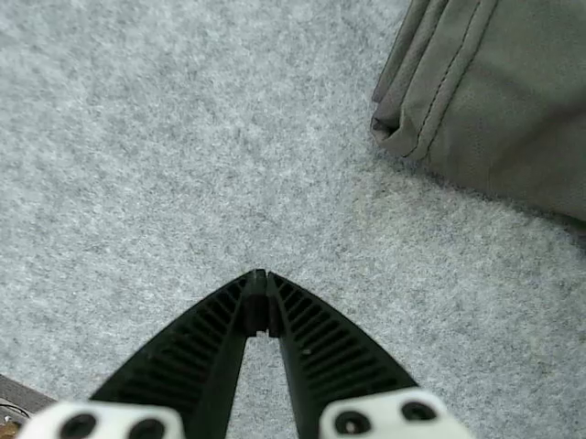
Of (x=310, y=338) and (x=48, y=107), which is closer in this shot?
(x=310, y=338)

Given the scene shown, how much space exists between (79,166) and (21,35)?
58 mm

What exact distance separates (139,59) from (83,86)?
0.091ft

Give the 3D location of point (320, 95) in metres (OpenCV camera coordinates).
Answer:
(0.017, -0.052, 0.181)

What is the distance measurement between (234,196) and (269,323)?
0.296 ft

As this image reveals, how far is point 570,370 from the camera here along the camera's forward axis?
240 millimetres

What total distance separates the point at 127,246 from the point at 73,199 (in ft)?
0.110

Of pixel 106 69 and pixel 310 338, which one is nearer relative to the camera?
pixel 310 338

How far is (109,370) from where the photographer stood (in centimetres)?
24.5

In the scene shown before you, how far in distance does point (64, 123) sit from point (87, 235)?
0.182 ft

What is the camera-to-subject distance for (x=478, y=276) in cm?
21.5

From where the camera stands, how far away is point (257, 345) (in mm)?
234

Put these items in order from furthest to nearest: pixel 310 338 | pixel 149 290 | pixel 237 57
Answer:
pixel 149 290 > pixel 237 57 > pixel 310 338

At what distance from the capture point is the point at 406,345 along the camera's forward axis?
233 millimetres

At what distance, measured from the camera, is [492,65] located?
0.158 metres

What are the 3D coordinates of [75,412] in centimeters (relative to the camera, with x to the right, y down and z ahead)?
(-3.6, 3.4, 7.2)

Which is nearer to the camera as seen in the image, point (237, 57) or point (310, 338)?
point (310, 338)

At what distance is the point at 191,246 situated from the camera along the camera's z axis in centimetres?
21.0

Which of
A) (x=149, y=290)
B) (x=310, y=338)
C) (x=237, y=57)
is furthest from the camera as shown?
(x=149, y=290)

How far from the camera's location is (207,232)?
0.678 feet

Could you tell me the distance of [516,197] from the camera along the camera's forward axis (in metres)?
0.192

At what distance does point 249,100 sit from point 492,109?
98 millimetres

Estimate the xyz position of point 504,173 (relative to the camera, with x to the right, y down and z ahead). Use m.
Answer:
(0.096, -0.018, 0.181)
